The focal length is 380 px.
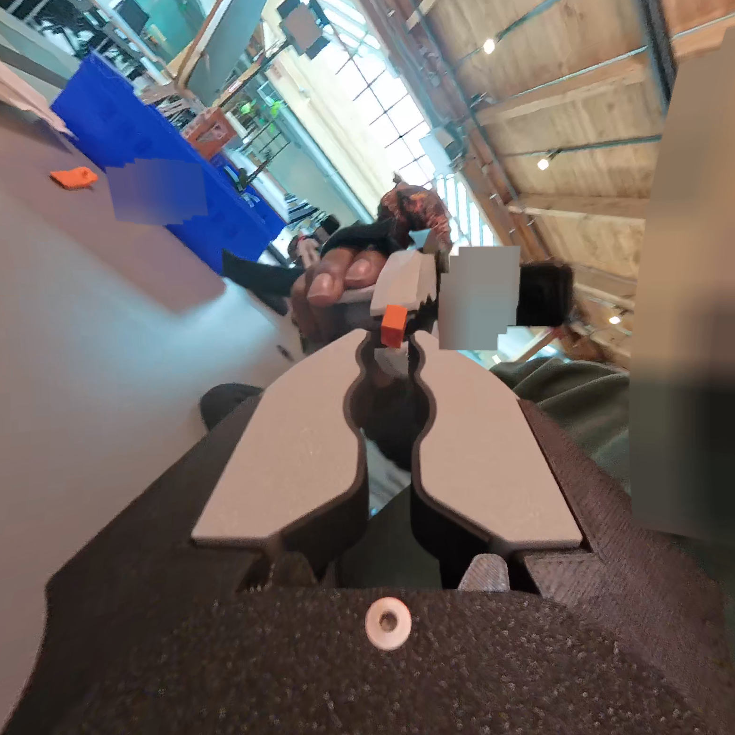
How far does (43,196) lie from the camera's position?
34.7 centimetres

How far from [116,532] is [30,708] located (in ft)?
0.073

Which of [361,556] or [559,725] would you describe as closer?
[559,725]

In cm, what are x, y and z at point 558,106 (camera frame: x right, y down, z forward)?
(186.9, -251.0, 349.6)

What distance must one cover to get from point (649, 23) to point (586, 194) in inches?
89.80

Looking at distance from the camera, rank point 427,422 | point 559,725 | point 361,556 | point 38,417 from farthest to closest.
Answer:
1. point 361,556
2. point 38,417
3. point 427,422
4. point 559,725

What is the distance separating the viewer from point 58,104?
0.479 m

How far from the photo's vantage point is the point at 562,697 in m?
0.042

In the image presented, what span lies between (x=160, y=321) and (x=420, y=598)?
1.189 feet

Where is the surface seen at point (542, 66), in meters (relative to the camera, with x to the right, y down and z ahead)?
(1.637, -2.765, 3.344)

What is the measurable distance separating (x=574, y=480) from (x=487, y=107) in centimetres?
544.9

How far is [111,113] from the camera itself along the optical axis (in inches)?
19.27

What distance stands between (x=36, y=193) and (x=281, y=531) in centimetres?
42.0

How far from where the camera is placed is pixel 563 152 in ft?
12.650

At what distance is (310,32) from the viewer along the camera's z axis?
254.8 cm

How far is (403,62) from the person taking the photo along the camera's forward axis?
14.365 feet

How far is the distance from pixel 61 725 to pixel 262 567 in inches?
1.01

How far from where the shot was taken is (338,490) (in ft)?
0.234

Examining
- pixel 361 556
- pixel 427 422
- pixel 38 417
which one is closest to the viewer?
pixel 427 422

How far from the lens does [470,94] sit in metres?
4.427

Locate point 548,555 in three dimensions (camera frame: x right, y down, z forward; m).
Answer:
(0.030, 0.031, 0.060)
